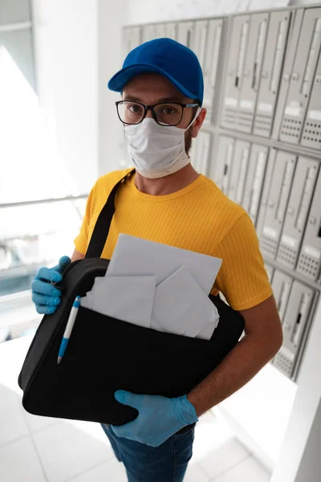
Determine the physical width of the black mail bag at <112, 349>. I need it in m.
0.425 metres
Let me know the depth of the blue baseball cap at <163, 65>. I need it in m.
Somewhere near 0.933 metres.
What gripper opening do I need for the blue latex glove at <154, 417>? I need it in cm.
About 10.1 centimetres.
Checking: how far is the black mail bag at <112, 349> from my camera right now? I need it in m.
Looks like 0.862 metres.
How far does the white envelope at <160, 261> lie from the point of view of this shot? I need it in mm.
Close to 783 millimetres.
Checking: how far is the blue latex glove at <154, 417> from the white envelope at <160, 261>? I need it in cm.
Around 33.2 centimetres.
